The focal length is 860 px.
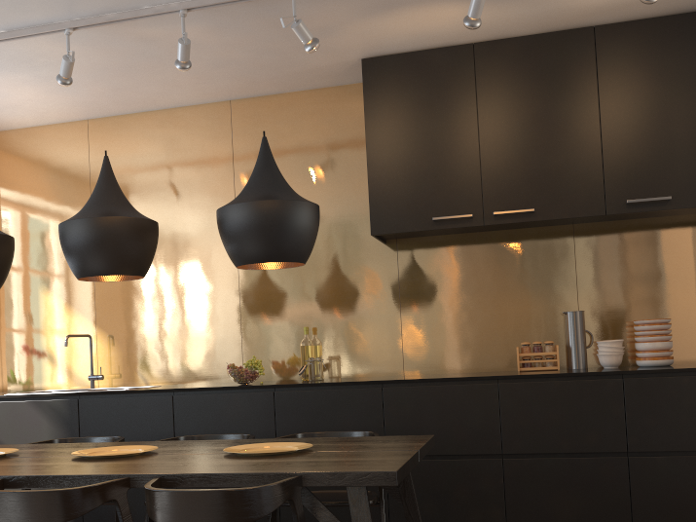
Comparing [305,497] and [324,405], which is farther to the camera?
[324,405]

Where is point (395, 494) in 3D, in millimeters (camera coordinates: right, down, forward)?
(206, 1002, 3663)

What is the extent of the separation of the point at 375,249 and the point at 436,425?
134cm

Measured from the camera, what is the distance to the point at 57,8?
4189 millimetres

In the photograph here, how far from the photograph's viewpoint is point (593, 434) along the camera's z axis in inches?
178

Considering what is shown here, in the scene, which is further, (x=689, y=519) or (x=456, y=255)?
(x=456, y=255)

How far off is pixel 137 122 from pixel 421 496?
321cm

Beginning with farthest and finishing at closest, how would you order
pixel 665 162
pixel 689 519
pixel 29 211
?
pixel 29 211
pixel 665 162
pixel 689 519

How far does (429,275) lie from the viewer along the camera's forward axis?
5.48 metres

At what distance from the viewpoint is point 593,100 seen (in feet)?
16.1

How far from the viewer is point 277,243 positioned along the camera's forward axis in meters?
3.25

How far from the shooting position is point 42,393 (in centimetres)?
519

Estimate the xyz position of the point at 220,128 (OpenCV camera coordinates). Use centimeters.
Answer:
(-87, -90, 586)

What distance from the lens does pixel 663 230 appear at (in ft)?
17.1

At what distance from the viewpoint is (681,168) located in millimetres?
4777

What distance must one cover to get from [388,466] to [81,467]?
1.16m

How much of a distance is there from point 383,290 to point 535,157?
4.16 ft

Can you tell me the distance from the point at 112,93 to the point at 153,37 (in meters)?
1.03

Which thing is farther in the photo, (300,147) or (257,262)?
(300,147)

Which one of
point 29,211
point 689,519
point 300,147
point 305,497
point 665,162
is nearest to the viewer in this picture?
point 305,497

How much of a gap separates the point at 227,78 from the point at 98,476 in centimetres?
316

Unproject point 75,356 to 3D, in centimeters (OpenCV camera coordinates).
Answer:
(-192, 67, 593)

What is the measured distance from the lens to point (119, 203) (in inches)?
138
